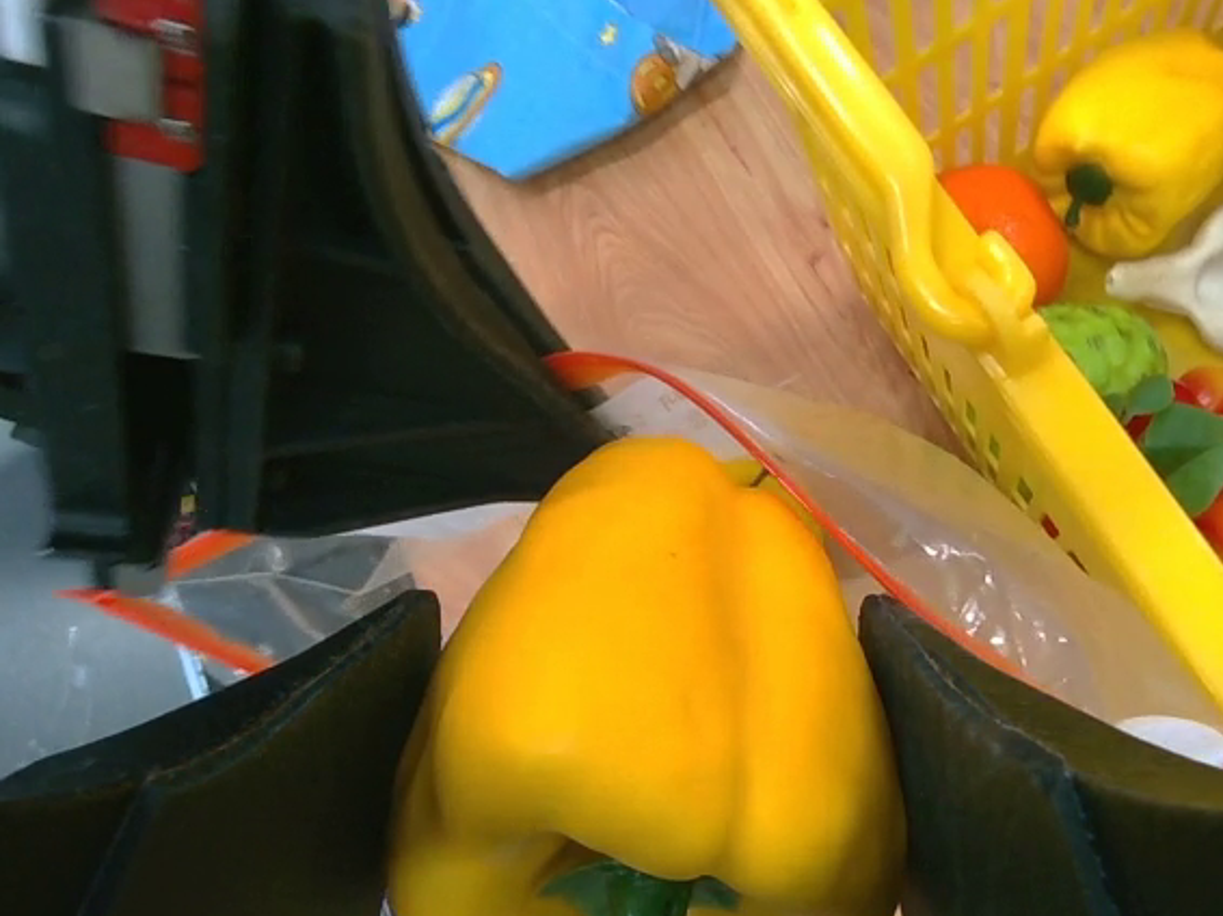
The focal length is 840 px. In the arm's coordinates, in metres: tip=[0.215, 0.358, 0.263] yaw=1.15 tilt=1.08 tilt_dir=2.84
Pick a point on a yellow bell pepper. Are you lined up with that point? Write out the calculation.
Yellow bell pepper: at (1135, 143)
Going straight down, the gripper lands at: (648, 617)
Offset right in the picture ≈ 0.145 m
Offset up in the picture ≈ 0.188 m
Picture right, in the arm's axes = (cos(yaw), sin(yaw)) = (cos(1.15), sin(1.15)) = (0.408, 0.913)
Picture up, in the arm's axes = (-sin(yaw), cos(yaw)) = (-0.913, 0.408)
Move = offset right × picture right + offset up × picture up = 0.145 × (0.408, 0.913) + 0.188 × (-0.913, 0.408) = (-0.112, 0.209) m
Goal = tip + move = (0.215, 0.358) + (-0.112, 0.209) = (0.103, 0.567) m
Distance to move = √((-0.112)² + 0.209²) = 0.237 m
Lined up (within 0.02 m)? 0.237 ≥ 0.02, so no
